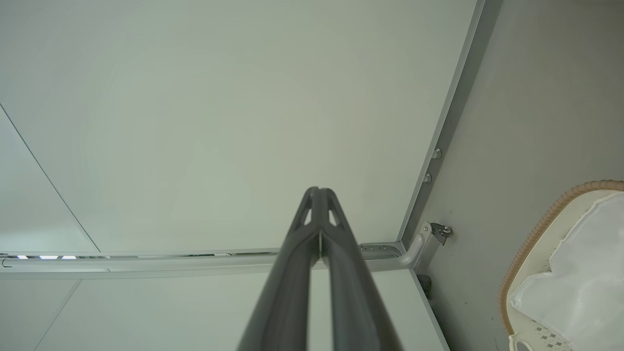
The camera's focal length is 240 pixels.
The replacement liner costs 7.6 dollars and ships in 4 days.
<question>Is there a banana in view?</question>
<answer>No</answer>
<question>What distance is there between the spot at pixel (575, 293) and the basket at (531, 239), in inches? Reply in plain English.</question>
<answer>4.1 inches</answer>
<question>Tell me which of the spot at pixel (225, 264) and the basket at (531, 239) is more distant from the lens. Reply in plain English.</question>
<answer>The spot at pixel (225, 264) is the farther one.</answer>
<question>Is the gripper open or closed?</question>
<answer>Closed</answer>
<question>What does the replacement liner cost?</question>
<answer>The replacement liner costs 7.6 dollars.</answer>
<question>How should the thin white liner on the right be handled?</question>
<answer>Gently, so it doesn't tear</answer>
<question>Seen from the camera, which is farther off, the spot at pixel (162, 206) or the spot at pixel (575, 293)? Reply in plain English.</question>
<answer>Farther: the spot at pixel (162, 206)</answer>
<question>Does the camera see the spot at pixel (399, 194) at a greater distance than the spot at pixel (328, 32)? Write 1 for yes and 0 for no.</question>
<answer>1</answer>
